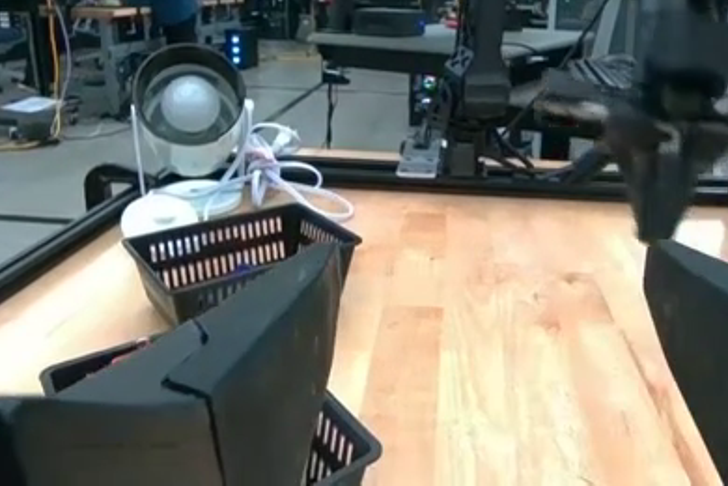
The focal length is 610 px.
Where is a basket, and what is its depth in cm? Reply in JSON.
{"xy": [198, 260], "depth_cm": 51.5}
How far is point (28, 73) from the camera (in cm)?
393.8
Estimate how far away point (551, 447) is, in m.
0.35
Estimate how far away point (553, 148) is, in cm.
109.1
